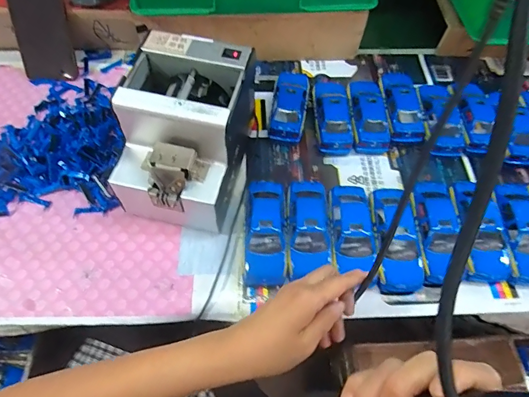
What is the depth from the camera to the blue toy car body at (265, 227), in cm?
45.5
